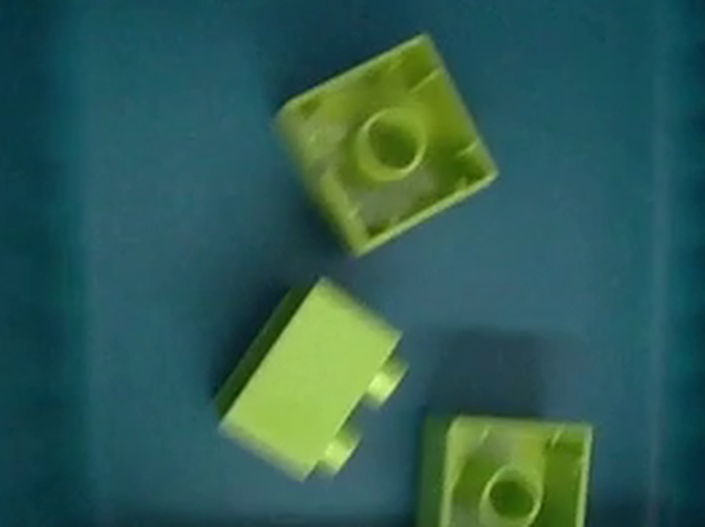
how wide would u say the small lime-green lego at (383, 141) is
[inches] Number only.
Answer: 1.4
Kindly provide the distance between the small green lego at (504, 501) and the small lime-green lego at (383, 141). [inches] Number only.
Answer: 3.1
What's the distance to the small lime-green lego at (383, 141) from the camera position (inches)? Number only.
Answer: 8.2
